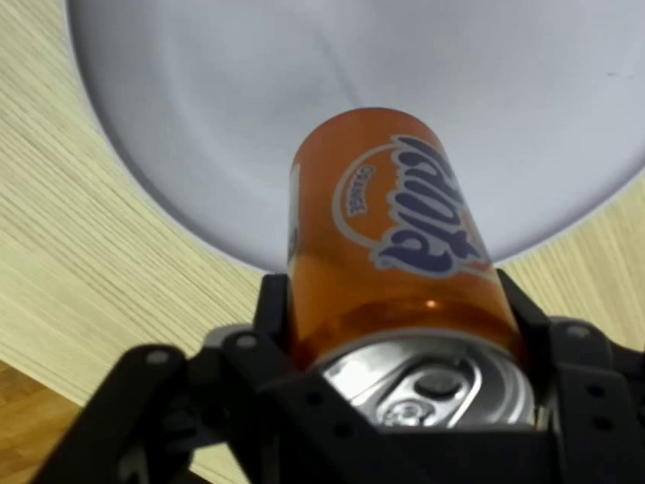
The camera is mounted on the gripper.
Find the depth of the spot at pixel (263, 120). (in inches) 10
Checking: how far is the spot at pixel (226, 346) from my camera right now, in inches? 5
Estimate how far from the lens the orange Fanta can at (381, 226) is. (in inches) 6
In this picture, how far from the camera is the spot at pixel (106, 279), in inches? 12
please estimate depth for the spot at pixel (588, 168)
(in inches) 11
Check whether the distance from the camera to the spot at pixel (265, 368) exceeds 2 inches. Yes.
